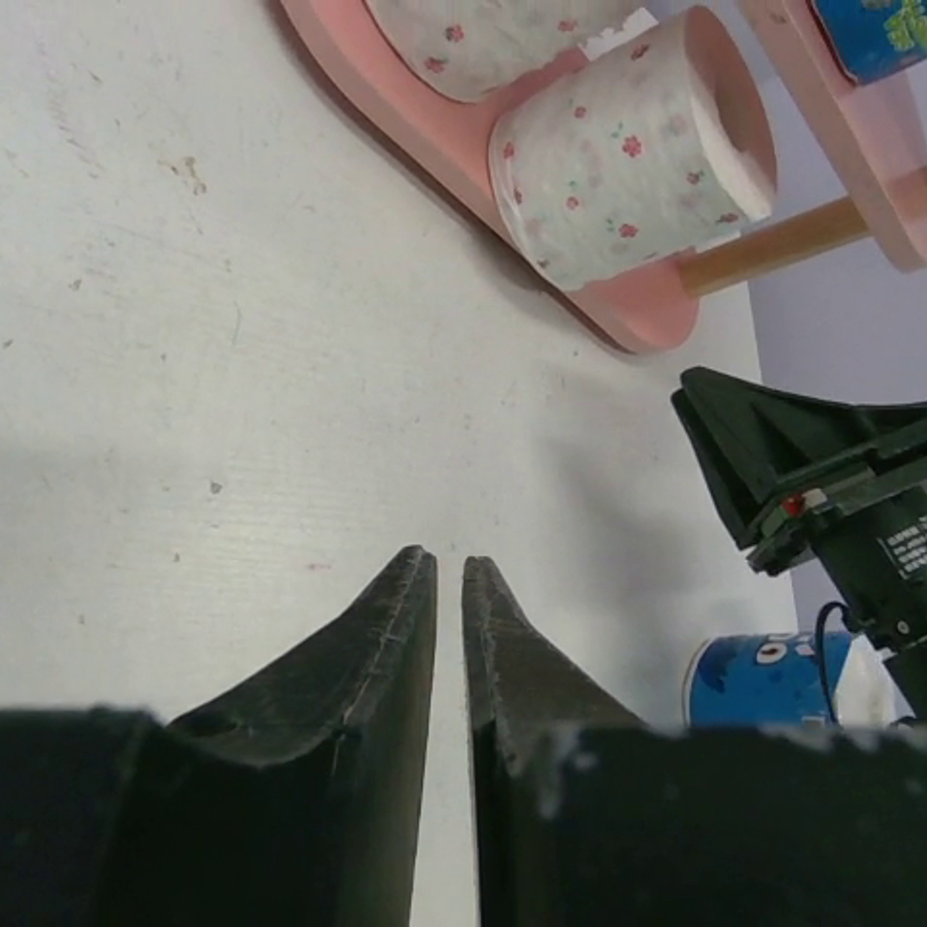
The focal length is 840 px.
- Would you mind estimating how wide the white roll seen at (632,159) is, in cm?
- I'd estimate 10.0 cm.
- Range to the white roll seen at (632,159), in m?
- Roughly 0.394 m from the viewpoint.
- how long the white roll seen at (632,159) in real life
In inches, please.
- About 5.7 in, I think.
